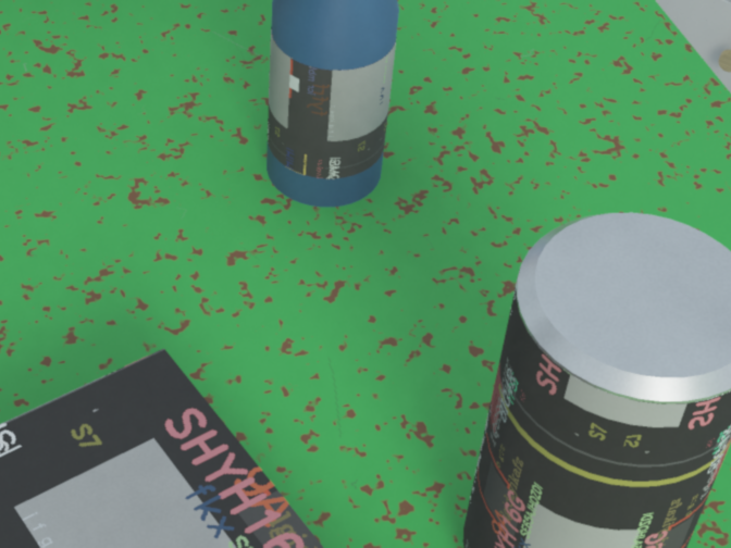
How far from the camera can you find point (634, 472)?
1.243 feet

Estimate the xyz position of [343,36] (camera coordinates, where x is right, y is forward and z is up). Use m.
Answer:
(-0.008, 0.511, 0.083)

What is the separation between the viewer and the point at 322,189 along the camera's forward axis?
1.843 feet

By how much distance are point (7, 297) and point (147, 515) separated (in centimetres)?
12.6

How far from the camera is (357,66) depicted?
521mm

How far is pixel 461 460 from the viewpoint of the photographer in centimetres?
48.9

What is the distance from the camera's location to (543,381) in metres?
0.373

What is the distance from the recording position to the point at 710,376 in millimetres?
361

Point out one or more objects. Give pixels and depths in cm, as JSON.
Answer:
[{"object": "can", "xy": [617, 386], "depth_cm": 35.9}]

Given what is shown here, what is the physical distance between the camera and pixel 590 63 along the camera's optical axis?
64.4 centimetres

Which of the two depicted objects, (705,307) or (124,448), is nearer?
(705,307)

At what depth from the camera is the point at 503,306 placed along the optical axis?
0.539 metres

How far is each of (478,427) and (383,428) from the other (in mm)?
32

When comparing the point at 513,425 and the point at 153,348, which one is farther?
the point at 153,348

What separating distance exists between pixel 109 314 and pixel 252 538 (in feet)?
0.407

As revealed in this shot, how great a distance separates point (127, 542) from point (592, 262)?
158 millimetres

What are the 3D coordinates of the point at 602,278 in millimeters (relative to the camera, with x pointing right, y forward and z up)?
(61, 380, -1)

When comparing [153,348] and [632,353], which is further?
[153,348]
